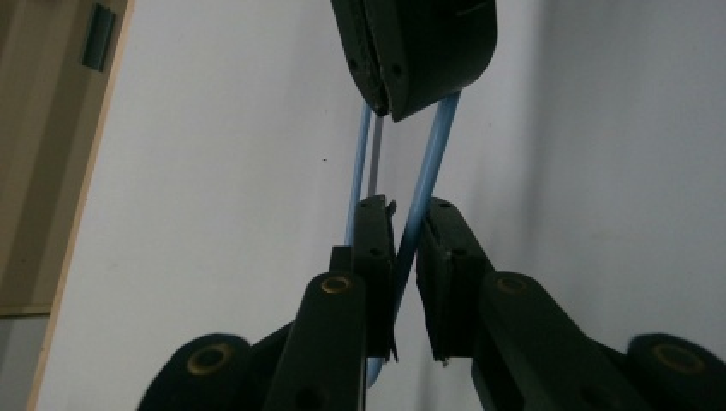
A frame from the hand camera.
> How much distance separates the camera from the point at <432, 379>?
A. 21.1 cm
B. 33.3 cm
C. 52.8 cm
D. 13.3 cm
D. 13.3 cm
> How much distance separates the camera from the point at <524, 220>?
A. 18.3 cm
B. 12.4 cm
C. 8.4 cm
B. 12.4 cm
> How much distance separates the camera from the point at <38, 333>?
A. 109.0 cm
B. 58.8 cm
A. 109.0 cm
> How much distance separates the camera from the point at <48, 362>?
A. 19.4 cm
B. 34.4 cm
B. 34.4 cm
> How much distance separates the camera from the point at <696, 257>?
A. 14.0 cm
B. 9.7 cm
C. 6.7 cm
B. 9.7 cm
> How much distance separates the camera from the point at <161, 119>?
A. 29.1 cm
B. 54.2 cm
A. 29.1 cm
